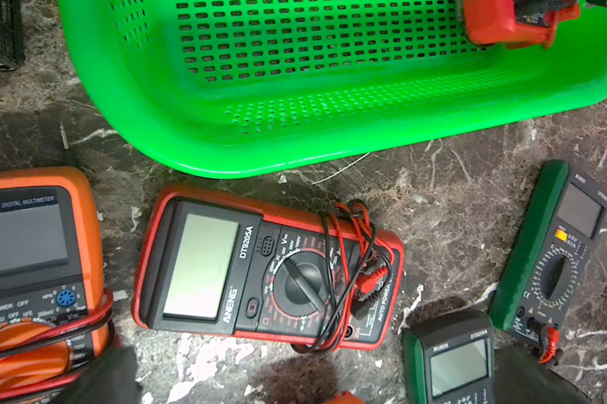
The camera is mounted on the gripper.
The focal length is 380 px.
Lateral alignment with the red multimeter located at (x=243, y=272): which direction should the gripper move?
Left.
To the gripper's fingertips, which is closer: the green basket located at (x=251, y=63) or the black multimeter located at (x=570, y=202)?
The green basket.
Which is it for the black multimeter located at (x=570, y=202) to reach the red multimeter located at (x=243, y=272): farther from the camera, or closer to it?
Closer.
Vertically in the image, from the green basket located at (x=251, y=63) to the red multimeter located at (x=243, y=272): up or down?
Down.
